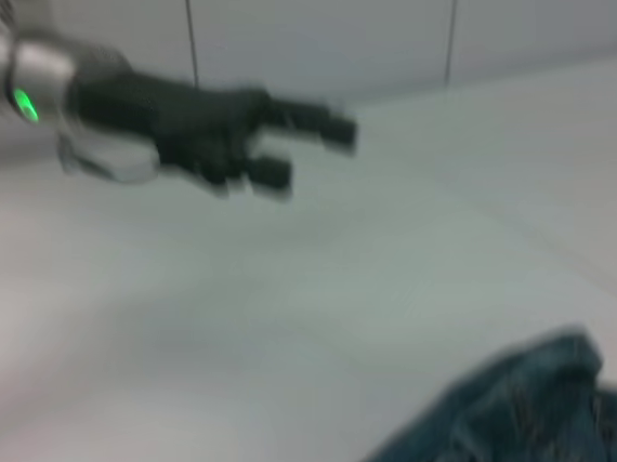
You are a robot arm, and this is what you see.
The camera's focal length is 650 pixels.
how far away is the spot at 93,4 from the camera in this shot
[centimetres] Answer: 74.1 centimetres
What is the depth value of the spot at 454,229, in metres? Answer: 0.625 metres
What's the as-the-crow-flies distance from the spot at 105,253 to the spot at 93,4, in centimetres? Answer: 31.4 centimetres
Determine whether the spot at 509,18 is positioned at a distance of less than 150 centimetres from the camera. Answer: yep
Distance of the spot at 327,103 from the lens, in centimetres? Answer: 92.5 centimetres
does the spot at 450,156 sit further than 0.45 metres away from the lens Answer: yep
